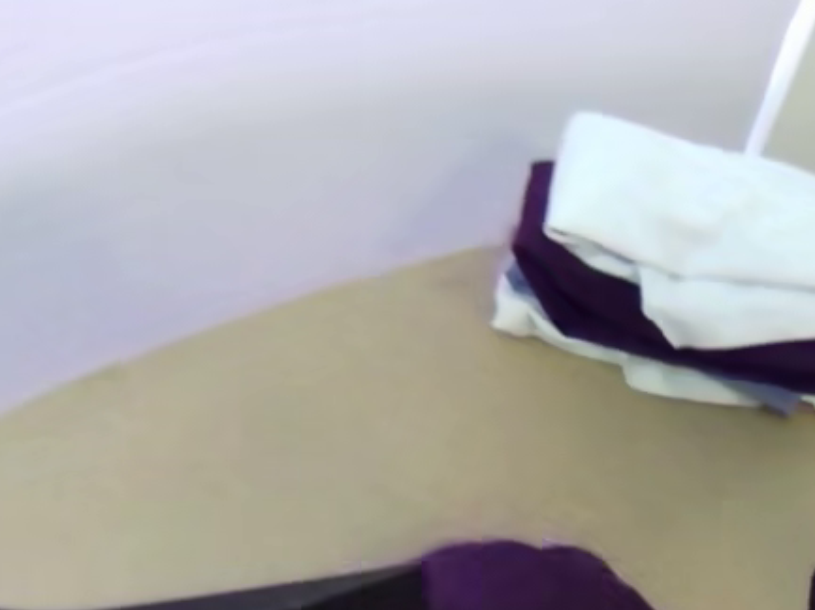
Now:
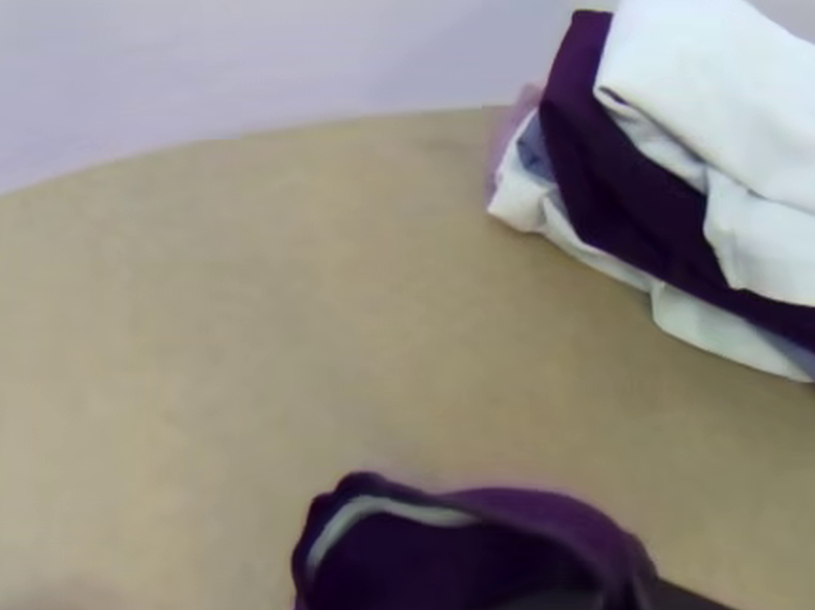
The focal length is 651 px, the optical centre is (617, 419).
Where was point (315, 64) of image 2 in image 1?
[343, 233]
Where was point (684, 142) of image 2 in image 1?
[615, 252]
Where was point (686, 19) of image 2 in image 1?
[602, 159]
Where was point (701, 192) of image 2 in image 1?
[635, 284]
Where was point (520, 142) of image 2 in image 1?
[507, 272]
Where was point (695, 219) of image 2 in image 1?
[636, 304]
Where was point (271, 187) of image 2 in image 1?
[334, 332]
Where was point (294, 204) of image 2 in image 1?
[353, 342]
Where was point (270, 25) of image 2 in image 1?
[304, 209]
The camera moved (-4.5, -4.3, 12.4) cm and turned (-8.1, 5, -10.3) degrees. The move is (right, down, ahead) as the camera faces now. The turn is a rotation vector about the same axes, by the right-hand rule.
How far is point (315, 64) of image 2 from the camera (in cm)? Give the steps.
In image 1: (343, 233)
Lens distortion: too large to triangulate
Estimated depth: about 38.4 cm
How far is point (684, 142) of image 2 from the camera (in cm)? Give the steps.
In image 1: (615, 252)
Lens distortion: too large to triangulate
Estimated depth: about 29.6 cm
